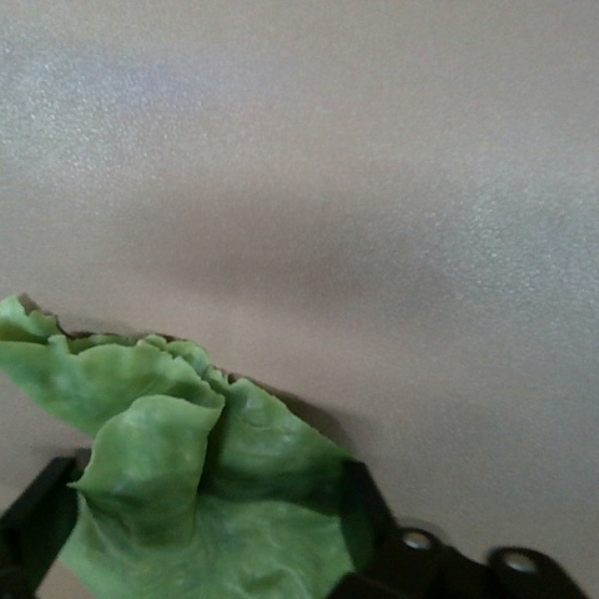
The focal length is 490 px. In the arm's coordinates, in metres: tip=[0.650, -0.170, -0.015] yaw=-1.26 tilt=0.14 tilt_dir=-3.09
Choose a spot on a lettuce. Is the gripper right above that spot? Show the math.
Lettuce: at (212, 492)
Spot straight below the gripper: (209, 487)
Error right in the picture ≈ 0.003 m
Error up in the picture ≈ 0.010 m
Picture right, in the arm's axes = (cos(yaw), sin(yaw)) = (cos(-1.26), sin(-1.26)) = (0.306, -0.952)
Picture up, in the arm's axes = (-sin(yaw), cos(yaw)) = (0.952, 0.306)
Move = error right · picture right + error up · picture up = 0.003 · (0.306, -0.952) + 0.010 · (0.952, 0.306) = (0.010, 0.000) m
Goal = tip + move = (0.650, -0.170) + (0.010, 0.000) = (0.660, -0.170) m
Distance to move = √(0.010² + 0.000²) = 0.010 m
Lined up (within 0.02 m)? 0.010 < 0.02, so yes
